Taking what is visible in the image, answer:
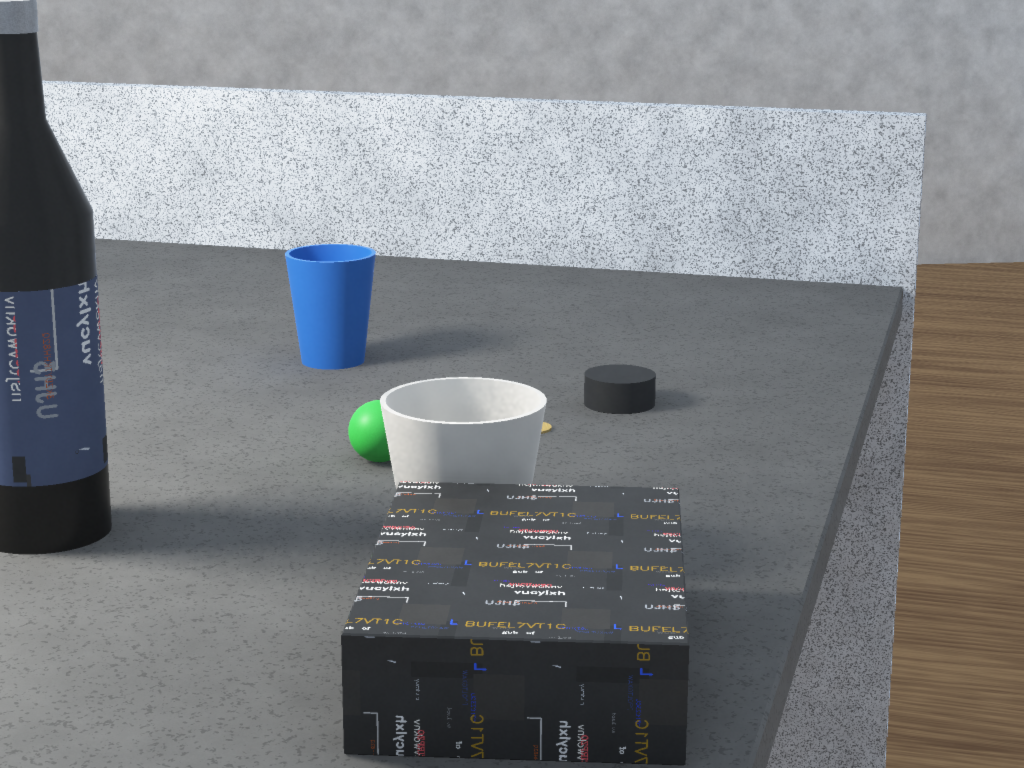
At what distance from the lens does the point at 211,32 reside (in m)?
4.43

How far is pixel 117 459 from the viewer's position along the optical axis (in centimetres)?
120.0

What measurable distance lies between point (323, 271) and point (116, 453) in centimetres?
24.3

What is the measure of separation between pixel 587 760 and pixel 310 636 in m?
0.19

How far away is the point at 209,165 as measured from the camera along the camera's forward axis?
1.84 m

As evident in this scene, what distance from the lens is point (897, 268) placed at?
168.6 centimetres

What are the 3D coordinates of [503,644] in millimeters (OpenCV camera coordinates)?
(-4, 110, 787)

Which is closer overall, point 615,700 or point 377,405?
point 615,700

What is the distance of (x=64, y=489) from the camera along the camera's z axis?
1033 mm

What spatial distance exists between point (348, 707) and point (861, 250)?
3.300ft

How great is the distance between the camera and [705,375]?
139.9cm

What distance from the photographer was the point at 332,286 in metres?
1.39

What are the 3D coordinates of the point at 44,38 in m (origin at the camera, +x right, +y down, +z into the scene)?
(-1.104, -0.816, 4.392)

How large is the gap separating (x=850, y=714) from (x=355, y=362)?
2.253 feet

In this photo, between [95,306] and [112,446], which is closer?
[95,306]

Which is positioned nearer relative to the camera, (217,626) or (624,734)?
(624,734)

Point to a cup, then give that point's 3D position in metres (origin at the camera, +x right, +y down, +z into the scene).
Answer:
(331,302), at (-0.135, -0.061, 1.391)

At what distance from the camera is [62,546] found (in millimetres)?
1040
